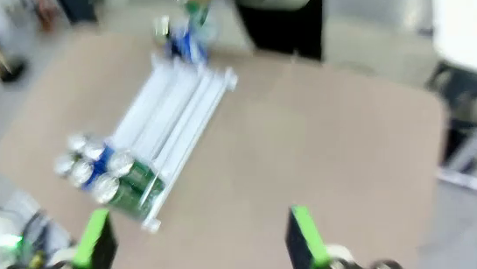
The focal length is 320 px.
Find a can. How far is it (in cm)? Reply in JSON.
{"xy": [134, 172], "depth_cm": 53.4}
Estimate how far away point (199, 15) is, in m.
0.652
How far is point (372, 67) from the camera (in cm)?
160.2
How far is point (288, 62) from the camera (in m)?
0.700
